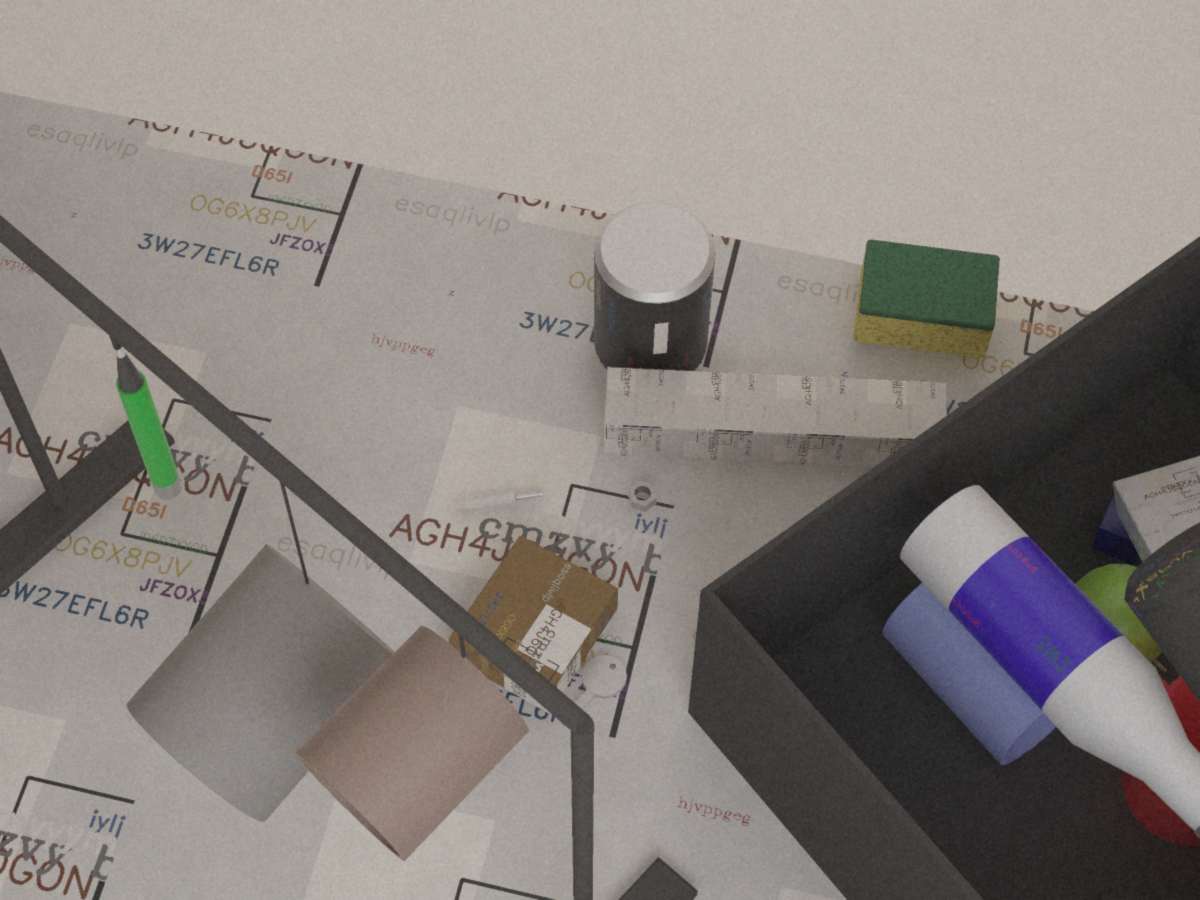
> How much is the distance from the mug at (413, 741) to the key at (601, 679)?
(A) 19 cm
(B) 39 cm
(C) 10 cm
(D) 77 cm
(B)
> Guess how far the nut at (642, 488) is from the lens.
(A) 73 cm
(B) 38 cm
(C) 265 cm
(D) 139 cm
(D)
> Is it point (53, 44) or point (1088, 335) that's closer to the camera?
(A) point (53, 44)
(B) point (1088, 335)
(B)
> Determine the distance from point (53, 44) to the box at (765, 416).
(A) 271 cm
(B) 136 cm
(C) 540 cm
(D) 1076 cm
(B)
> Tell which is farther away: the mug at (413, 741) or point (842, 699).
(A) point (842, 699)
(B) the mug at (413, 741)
(A)
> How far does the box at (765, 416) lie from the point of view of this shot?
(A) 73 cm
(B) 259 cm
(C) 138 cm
(C)
